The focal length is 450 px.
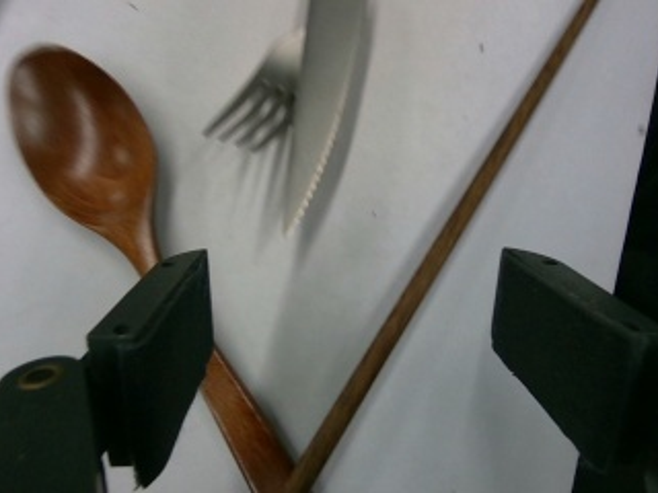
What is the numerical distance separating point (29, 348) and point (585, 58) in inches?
8.72

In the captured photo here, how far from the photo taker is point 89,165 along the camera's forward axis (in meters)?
0.148

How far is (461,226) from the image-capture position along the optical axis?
154 millimetres

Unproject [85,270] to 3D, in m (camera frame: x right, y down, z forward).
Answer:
(-0.084, 0.008, 0.150)

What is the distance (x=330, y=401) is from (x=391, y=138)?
0.304 ft

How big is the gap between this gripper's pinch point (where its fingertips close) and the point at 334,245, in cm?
4.0

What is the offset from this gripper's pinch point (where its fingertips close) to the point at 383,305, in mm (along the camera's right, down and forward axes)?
(11, 12, 36)

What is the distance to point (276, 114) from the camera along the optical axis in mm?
161

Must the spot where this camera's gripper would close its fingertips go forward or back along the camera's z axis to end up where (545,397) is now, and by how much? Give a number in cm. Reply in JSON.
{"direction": "back", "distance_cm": 2.8}

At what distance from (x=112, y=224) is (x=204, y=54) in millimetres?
72

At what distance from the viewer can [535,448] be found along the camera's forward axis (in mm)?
142

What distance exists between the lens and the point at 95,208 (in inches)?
5.70

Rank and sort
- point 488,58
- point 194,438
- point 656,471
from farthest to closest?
point 488,58 > point 194,438 > point 656,471

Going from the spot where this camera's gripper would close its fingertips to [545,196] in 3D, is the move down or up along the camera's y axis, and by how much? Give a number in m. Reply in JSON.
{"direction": "up", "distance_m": 0.025}

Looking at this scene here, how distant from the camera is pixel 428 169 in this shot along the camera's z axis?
158 mm

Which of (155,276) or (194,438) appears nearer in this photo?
(155,276)

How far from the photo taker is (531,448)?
0.467ft

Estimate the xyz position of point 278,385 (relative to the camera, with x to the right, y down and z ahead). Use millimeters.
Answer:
(-16, 45, 144)

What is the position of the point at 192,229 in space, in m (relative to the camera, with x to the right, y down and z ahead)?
(-0.047, -0.006, 0.153)

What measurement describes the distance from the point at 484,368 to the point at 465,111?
9.0 cm

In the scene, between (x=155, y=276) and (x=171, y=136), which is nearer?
(x=155, y=276)

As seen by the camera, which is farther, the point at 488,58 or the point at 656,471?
the point at 488,58

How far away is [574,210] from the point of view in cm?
15.6

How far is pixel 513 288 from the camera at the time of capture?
0.094m

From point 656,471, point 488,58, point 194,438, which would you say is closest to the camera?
point 656,471

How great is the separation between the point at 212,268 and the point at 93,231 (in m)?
0.040

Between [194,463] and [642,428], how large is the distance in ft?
0.401
